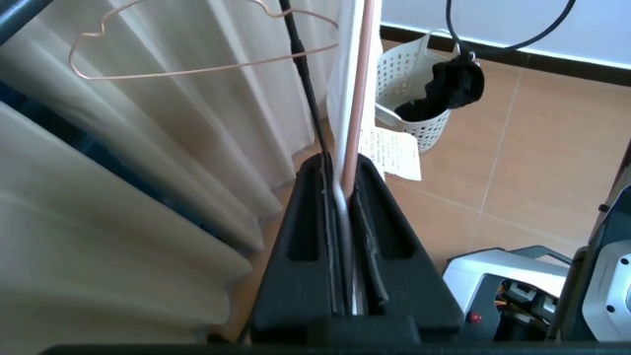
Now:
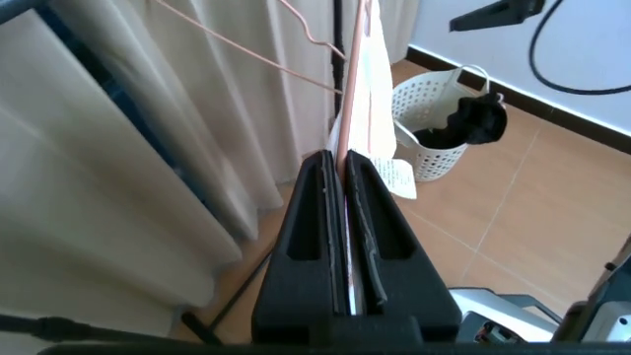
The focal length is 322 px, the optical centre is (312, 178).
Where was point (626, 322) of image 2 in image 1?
[627, 262]
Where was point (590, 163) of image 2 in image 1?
[575, 100]
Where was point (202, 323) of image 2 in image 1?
[228, 341]
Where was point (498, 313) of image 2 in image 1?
[512, 269]
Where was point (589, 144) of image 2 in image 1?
[570, 82]
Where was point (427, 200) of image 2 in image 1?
[423, 173]
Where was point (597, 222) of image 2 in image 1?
[594, 158]
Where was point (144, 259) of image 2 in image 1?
[154, 295]
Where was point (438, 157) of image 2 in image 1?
[423, 128]
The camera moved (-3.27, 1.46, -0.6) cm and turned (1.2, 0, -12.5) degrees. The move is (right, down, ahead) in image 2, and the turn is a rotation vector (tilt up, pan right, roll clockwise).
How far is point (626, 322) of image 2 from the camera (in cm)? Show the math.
In image 1: (627, 262)
Lens distortion: small
Corrected for the turn = (627, 262) rotated by (-1.2, 0, 12.5) degrees = (603, 336)
Parallax in x = 603 - 626 = -23 px
Pixels from centre = 603 - 312 = 291 px
Depth = (focal length · move right - pixels from centre · move ahead) / parallax = (322 · (-3.27) - 291 · (-0.6)) / (-23) = (-1052.94 - (-174.6)) / (-23) = -878.34 / (-23) = 38.2 cm
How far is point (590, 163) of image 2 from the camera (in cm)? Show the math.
In image 1: (575, 100)
Lens distortion: small
Corrected for the turn = (575, 100) rotated by (-1.2, 0, 12.5) degrees = (584, 166)
Parallax in x = 584 - 590 = -6 px, too small to triangulate
Depth ≈ 143.7 cm
